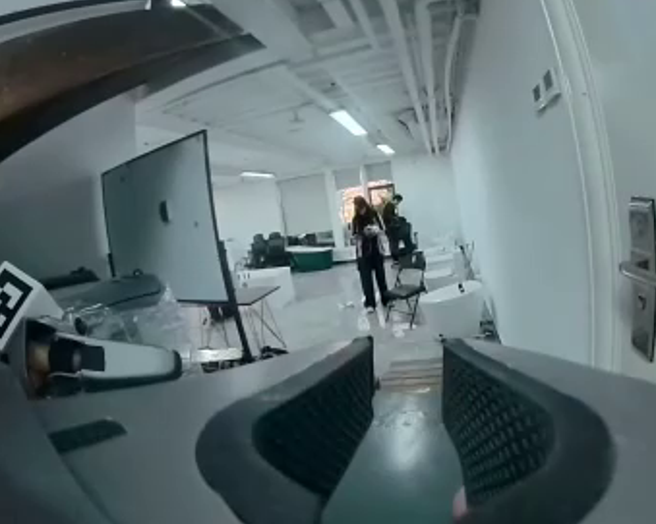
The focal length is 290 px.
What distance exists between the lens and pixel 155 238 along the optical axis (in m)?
1.74

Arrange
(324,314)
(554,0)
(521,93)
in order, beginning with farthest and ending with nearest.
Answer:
(324,314) > (521,93) > (554,0)

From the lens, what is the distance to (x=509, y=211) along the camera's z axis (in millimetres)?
1417

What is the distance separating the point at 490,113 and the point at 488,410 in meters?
1.85

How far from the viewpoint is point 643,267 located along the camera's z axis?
35.4 cm

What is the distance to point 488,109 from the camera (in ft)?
4.64

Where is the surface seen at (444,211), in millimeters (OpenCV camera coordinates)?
(1818, -762, 4334)

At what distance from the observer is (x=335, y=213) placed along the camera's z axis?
4838 millimetres

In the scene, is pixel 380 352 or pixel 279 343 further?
pixel 279 343

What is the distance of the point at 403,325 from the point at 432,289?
0.56 metres

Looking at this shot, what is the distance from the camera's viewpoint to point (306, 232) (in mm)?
5079

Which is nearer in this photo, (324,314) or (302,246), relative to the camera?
(324,314)

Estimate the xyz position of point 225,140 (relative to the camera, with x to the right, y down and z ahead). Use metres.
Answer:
(-1.501, -1.633, 3.930)

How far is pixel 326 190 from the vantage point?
4787mm

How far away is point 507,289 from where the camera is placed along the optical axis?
5.983ft

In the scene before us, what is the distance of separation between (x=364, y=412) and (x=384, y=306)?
413.9 centimetres

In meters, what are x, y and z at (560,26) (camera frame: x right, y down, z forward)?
(0.526, -0.546, 0.400)

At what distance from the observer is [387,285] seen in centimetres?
415.8

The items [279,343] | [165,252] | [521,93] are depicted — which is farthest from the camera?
[279,343]

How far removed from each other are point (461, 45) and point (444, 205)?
2880 millimetres

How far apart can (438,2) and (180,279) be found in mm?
2152

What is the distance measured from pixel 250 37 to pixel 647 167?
2232 mm

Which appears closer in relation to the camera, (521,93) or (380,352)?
(521,93)
